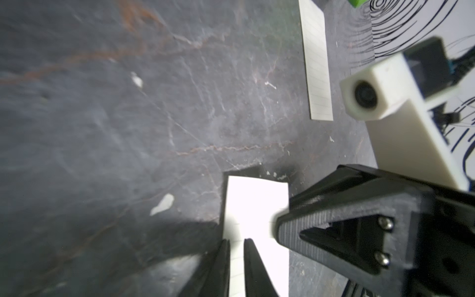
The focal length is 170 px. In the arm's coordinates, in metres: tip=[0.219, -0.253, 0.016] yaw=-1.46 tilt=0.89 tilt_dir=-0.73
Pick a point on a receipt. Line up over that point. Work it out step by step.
Receipt: at (254, 206)
Where the gripper would land: (226, 239)
Gap right in the image ≈ 0.018 m
Gap up in the image ≈ 0.017 m
Image right, in the arm's axes = (cos(yaw), sin(yaw)) = (cos(-1.46), sin(-1.46)) = (0.111, -0.994)
Image up, in the arm's axes = (-sin(yaw), cos(yaw)) = (0.994, 0.111)
Move = gap right × image right + gap up × image up = 0.018 × (0.111, -0.994) + 0.017 × (0.994, 0.111) = (0.019, -0.016) m
Target = tip + move = (0.219, -0.253) + (0.019, -0.016) = (0.238, -0.269) m
Distance to move = √(0.019² + (-0.016)²) = 0.025 m
Lined up before moving (within 0.02 m)? 0.025 ≥ 0.02, so no
